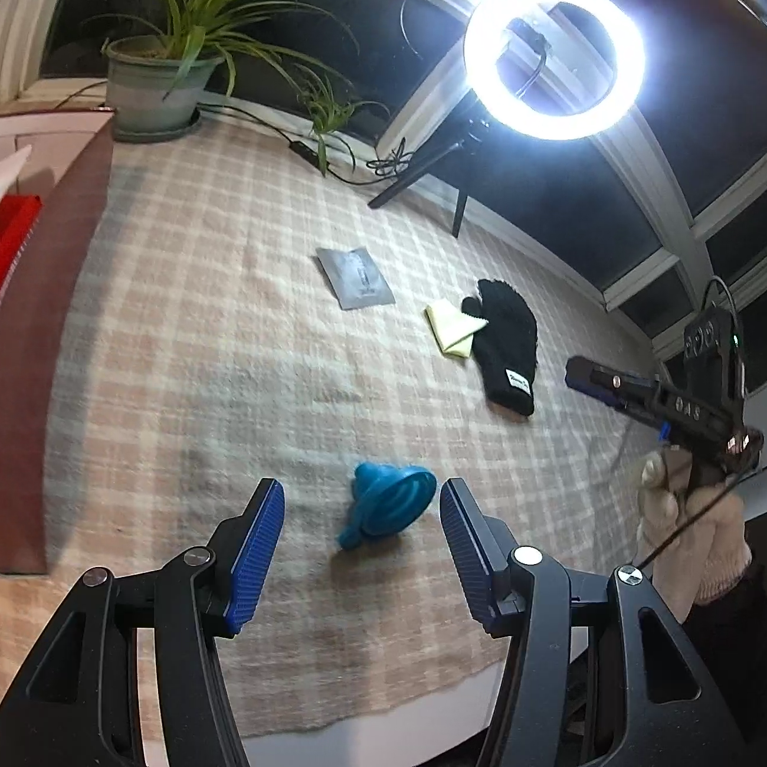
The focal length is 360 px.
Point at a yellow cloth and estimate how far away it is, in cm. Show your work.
Pixel: (452, 328)
Edges: (425, 317), (472, 342)
Apparent size = √((472 - 425)² + (342 - 317)²) = 53 px
Actual size ≈ 6.0 cm
Distance from the camera = focal length × actual size / apparent size = 360 × 6.0 / 53 = 40.8 cm
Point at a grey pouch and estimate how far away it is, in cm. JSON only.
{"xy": [356, 278], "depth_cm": 34.8}
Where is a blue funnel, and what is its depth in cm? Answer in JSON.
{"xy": [390, 502], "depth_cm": 22.2}
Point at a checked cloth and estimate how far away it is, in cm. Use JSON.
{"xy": [228, 366], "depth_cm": 24.3}
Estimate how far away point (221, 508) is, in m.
0.197
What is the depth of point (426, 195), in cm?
58.0
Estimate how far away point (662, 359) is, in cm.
131.9
